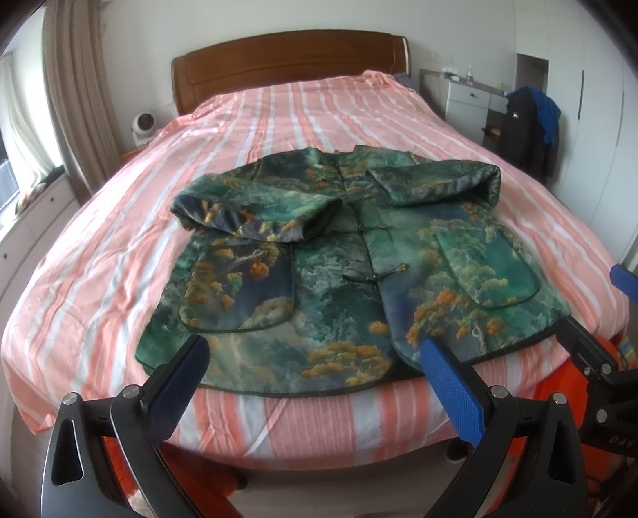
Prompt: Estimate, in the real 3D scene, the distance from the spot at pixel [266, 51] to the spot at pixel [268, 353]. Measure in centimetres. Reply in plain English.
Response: The Euclidean distance from the spot at pixel [266, 51] to the spot at pixel [268, 353] measures 194 cm.

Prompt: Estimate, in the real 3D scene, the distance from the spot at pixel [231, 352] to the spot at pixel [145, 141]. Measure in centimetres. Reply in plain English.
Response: The Euclidean distance from the spot at pixel [231, 352] to the spot at pixel [145, 141] measures 206 cm.

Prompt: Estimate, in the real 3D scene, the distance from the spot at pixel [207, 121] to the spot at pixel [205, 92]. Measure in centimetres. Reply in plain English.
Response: The Euclidean distance from the spot at pixel [207, 121] to the spot at pixel [205, 92] measures 56 cm.

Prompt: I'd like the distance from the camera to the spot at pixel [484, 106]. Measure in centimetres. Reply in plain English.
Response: The spot at pixel [484, 106] is at a depth of 135 cm.

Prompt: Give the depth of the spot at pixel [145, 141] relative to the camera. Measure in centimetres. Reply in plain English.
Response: From the viewpoint of this photo, the spot at pixel [145, 141] is 148 cm away.

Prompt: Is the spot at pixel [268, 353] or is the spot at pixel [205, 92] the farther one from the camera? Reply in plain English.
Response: Of the spot at pixel [268, 353] and the spot at pixel [205, 92], the more remote from the camera is the spot at pixel [205, 92].

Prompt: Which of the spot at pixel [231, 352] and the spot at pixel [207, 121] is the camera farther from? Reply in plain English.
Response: Checking the spot at pixel [231, 352] against the spot at pixel [207, 121], the farther from the camera turns out to be the spot at pixel [207, 121].

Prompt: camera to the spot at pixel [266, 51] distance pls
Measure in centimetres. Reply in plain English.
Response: From the lens, the spot at pixel [266, 51] is about 131 cm away.

